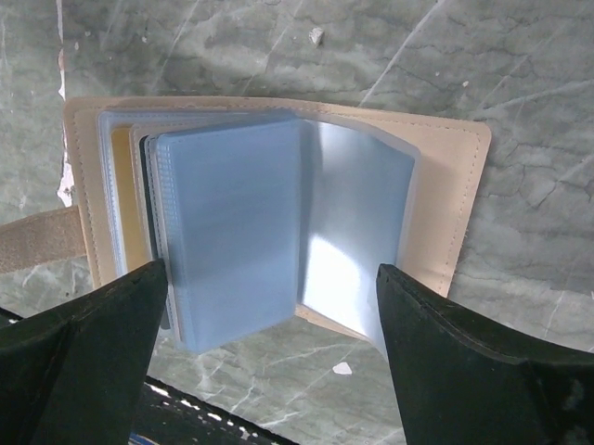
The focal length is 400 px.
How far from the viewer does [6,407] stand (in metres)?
0.064

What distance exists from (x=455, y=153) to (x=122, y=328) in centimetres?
12.8

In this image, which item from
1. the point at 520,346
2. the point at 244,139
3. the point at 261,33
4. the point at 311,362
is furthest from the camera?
the point at 311,362

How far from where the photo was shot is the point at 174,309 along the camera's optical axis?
0.488 ft

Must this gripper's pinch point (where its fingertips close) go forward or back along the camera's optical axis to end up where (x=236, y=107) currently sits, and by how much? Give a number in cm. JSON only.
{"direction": "forward", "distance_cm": 1.9}

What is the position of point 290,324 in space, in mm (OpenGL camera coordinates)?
(-3, -53, -210)

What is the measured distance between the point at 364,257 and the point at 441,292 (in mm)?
43

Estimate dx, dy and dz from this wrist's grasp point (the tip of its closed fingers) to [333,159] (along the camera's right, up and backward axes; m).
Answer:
(0.024, 0.042, -0.007)

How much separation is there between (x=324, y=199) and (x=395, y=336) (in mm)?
62

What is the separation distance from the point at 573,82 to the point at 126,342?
16.2cm

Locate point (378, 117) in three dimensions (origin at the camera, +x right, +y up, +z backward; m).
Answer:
(0.031, 0.040, -0.155)

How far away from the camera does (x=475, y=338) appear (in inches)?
3.12

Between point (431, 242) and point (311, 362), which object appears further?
point (311, 362)

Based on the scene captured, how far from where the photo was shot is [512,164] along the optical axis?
0.149 meters

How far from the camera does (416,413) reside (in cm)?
10.7

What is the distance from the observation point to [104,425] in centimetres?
9.8

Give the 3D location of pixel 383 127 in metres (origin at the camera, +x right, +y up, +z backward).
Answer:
(0.033, 0.037, -0.156)

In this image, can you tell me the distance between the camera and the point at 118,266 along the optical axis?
0.495 feet

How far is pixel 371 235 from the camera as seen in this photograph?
0.158 metres

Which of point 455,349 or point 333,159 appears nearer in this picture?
point 455,349

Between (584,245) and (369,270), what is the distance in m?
0.081

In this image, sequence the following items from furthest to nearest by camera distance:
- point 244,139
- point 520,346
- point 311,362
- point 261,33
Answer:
point 311,362
point 261,33
point 244,139
point 520,346

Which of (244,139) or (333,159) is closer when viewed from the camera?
(244,139)

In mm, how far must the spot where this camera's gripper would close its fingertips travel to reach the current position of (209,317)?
30

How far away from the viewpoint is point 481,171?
0.153 meters

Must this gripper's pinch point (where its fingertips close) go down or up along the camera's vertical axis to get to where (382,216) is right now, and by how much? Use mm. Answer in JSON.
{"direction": "up", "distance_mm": 20}
